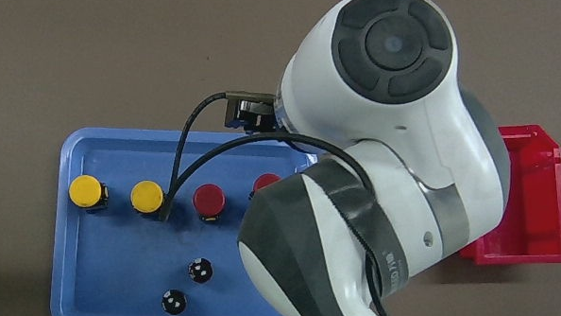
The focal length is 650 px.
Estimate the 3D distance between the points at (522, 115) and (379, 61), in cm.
60.4
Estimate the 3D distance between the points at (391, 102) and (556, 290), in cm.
62.0
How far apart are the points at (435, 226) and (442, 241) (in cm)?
1.3
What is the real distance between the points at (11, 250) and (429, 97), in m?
0.625
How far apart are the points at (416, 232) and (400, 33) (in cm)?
12.1
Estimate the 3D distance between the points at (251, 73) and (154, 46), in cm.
13.7
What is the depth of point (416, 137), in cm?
38.3
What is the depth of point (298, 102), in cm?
44.7
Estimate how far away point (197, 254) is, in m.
0.837
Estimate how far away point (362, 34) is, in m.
0.375
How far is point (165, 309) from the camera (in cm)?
79.9
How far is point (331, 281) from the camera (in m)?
0.394
